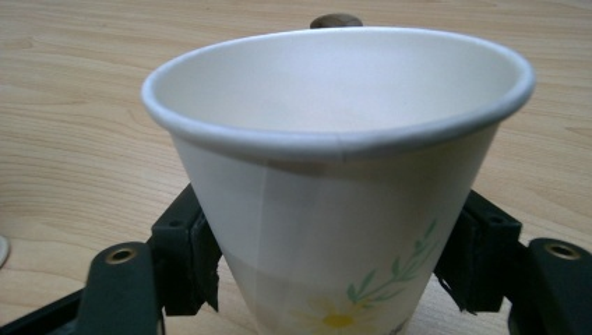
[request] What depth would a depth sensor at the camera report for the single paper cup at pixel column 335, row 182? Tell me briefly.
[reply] Roughly 4.2 cm from the viewpoint.
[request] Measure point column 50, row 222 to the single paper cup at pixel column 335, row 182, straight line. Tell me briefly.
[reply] I'd say 19.2 cm.
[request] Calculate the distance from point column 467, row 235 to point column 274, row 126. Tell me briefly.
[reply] ~5.8 cm
